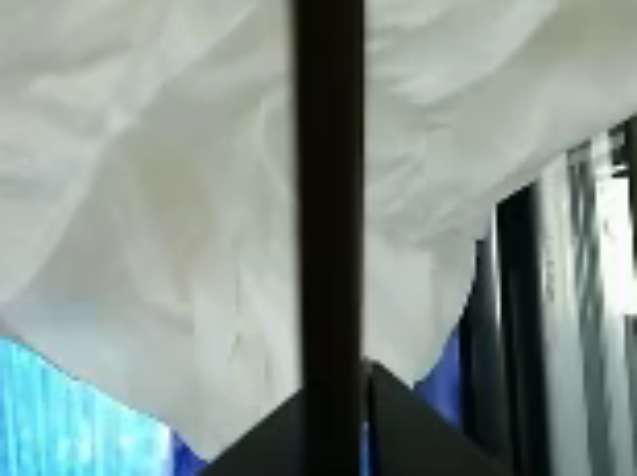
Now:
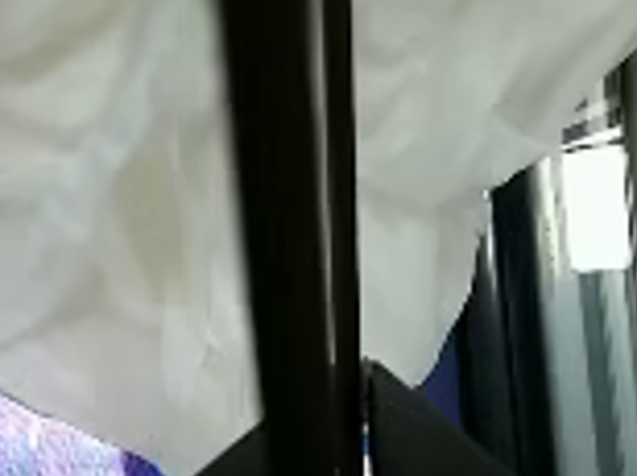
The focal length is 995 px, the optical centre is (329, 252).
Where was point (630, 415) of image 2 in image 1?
[623, 423]
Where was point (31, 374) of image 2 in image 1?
[71, 351]
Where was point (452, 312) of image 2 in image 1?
[453, 315]
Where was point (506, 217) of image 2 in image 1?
[512, 233]
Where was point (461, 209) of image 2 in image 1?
[465, 220]
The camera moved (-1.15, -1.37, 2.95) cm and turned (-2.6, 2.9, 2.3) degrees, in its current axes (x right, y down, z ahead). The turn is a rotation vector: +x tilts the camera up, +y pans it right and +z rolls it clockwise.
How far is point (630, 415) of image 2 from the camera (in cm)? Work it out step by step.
In image 1: (623, 423)
Lens distortion: small
Without the rotation = (623, 423) rotated by (2.6, -2.9, -2.3) degrees = (573, 364)
Shift in x = 573 - 630 = -57 px
Pixels from centre = 573 - 329 = 244 px
Depth = (focal length × move right - pixels from centre × move ahead) / shift = (995 × (-1.15) - 244 × 2.95) / (-57) = (-1144.25 - 719.8) / (-57) = -1864.05 / (-57) = 32.7 cm
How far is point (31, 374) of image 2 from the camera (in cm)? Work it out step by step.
In image 1: (71, 351)
Lens distortion: small
Without the rotation = (71, 351) rotated by (2.6, -2.9, -2.3) degrees = (21, 318)
Shift in y = 318 - 374 = -56 px
Pixels from centre = 318 - 252 = 66 px
Depth = (focal length × move down - pixels from centre × move ahead) / shift = (995 × (-1.37) - 66 × 2.95) / (-56) = (-1363.15 - 194.7) / (-56) = -1557.85 / (-56) = 27.8 cm
